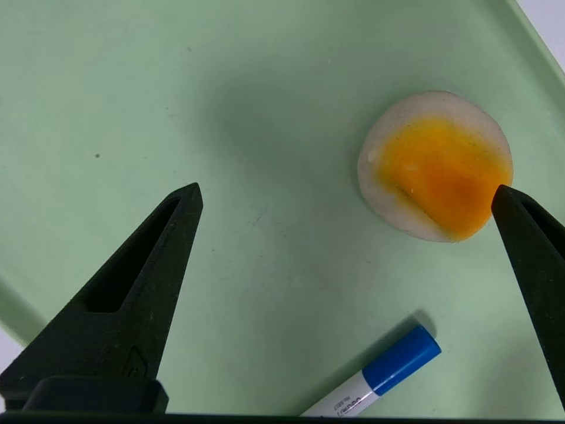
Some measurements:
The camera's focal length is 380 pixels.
From the camera, how far is the marker at 379,371?
Around 18.2 cm

Is the bun at 434,166 or is the green tray at 80,88 the farther one from the camera?
The green tray

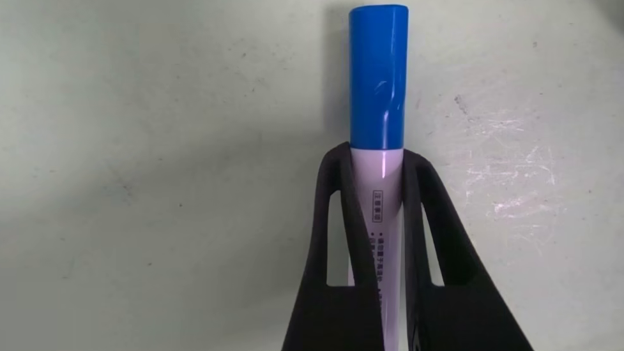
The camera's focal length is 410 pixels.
From the camera, how far is the blue-capped marker at 377,68?
Around 13.3 cm

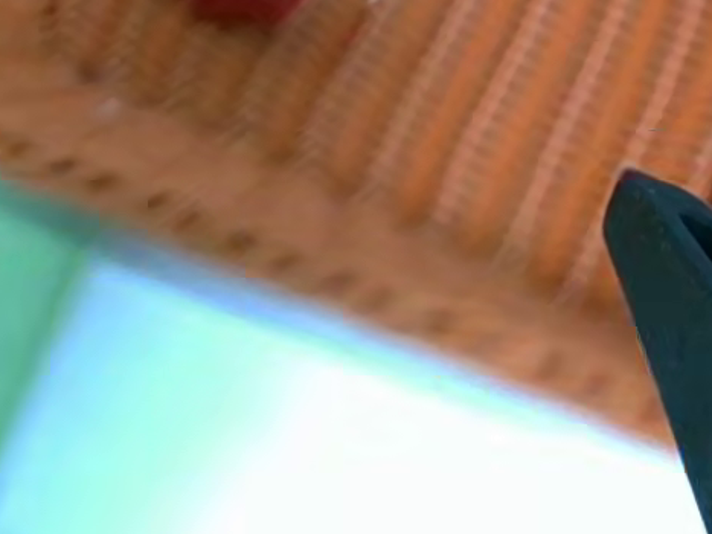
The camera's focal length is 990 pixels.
From the camera, how far is the surface at 313,235?
Around 26.1 cm

